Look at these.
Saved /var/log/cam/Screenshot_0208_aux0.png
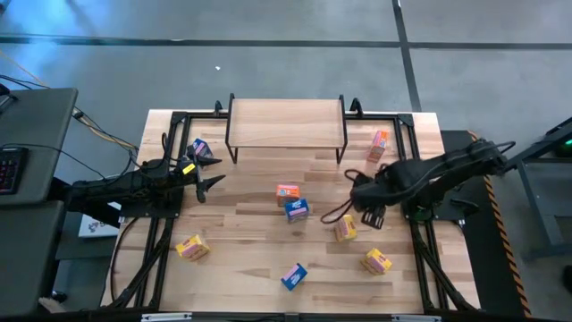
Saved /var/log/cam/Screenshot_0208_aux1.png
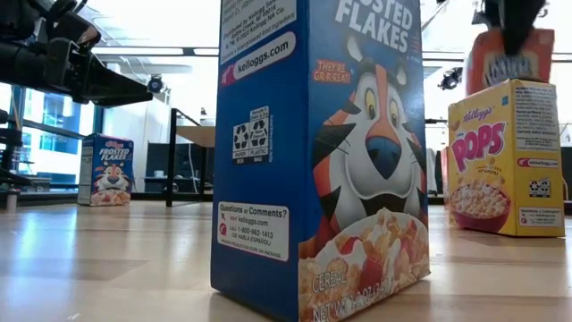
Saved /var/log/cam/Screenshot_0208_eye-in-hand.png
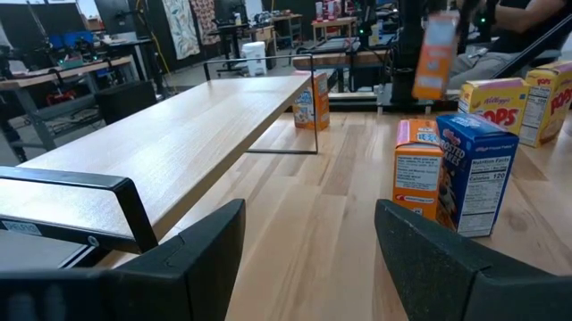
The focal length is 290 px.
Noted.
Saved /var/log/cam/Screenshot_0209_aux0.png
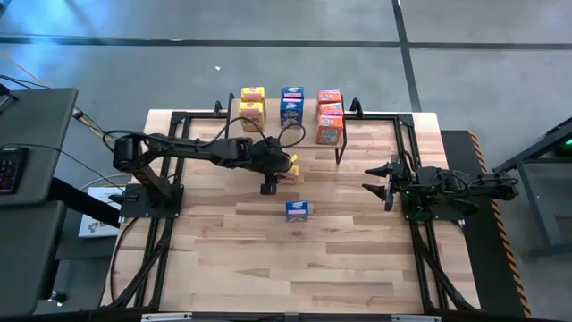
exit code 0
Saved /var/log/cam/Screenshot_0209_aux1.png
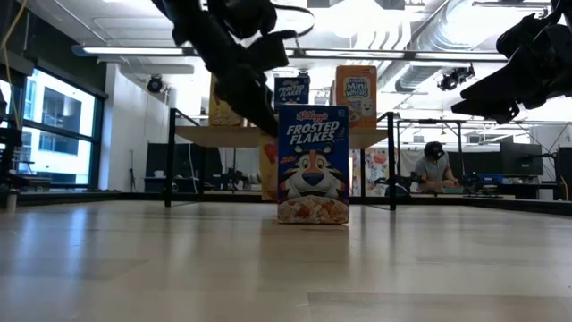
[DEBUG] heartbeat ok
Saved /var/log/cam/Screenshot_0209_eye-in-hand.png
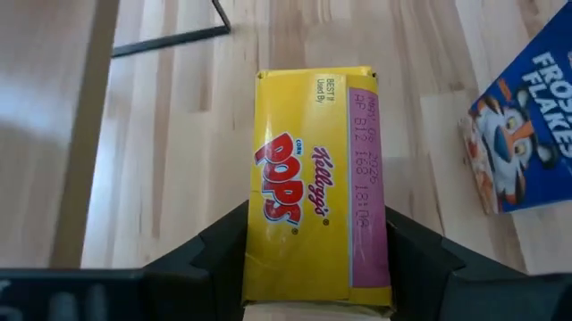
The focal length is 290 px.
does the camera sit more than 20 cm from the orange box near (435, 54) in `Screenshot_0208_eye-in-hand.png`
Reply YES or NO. YES
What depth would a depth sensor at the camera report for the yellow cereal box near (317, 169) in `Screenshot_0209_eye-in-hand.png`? 8.2 cm
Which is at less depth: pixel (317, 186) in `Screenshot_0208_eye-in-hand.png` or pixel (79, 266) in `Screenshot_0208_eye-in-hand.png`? pixel (79, 266) in `Screenshot_0208_eye-in-hand.png`
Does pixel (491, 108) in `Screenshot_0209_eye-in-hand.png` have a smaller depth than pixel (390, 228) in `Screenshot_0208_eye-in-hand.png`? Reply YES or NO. NO
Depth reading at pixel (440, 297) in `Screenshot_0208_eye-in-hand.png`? 6.9 cm
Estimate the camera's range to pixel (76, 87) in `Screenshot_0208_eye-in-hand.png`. 338.8 cm
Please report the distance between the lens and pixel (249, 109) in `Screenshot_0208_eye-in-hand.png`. 34.4 cm
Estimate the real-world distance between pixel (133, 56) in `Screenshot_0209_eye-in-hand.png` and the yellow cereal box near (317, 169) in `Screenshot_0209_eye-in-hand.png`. 30.4 cm
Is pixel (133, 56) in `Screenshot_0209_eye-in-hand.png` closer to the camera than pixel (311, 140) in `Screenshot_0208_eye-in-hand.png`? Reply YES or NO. YES
